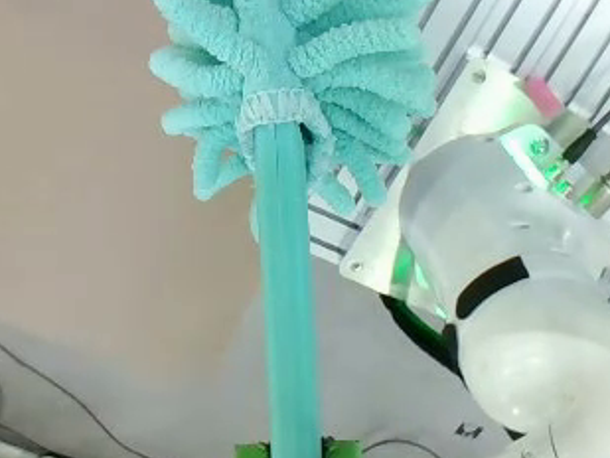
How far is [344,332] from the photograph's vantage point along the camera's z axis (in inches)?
65.62

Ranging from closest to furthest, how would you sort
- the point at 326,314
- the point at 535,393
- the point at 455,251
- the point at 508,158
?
the point at 535,393
the point at 455,251
the point at 508,158
the point at 326,314

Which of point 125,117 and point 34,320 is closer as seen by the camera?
point 125,117

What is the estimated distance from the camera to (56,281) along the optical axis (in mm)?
513

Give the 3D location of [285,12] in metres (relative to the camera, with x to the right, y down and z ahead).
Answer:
(-0.004, -0.044, 0.143)

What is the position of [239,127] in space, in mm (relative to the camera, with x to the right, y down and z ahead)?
(-13, -20, 142)

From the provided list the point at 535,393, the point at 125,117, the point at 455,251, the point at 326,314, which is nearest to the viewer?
the point at 535,393

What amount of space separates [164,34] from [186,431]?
156.4 cm

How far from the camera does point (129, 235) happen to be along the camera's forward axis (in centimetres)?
49.6

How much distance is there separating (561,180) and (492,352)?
194mm

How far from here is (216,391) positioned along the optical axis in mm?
1763

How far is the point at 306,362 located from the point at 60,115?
364mm

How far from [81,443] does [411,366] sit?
0.916m

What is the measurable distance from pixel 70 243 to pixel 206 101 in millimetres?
378

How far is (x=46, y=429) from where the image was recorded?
71.42 inches

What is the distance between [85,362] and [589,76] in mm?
1443

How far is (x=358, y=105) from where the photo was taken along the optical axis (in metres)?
0.156

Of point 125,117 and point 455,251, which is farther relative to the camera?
point 455,251

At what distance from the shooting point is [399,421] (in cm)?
181.4

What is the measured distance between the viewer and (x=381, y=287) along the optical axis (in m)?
0.678

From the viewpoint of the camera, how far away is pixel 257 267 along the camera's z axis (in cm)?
51.4

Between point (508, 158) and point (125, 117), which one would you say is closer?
point (125, 117)

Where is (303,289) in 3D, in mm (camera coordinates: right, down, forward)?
(0, 11, 137)
